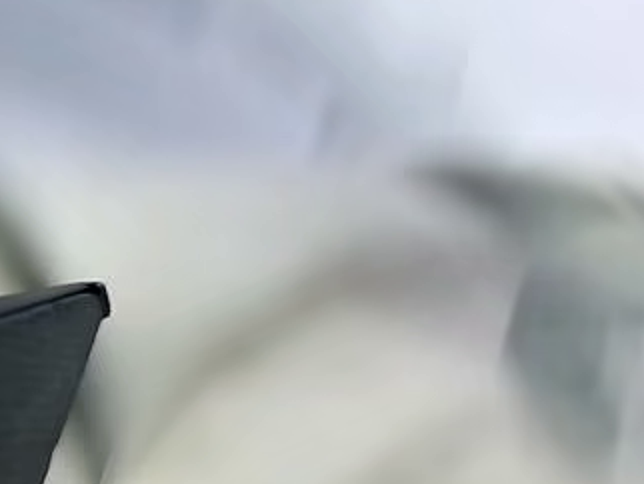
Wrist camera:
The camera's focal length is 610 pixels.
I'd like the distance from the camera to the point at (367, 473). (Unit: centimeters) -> 15.8 cm
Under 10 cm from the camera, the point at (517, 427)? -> no
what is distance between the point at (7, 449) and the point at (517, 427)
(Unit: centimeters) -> 15.0 cm
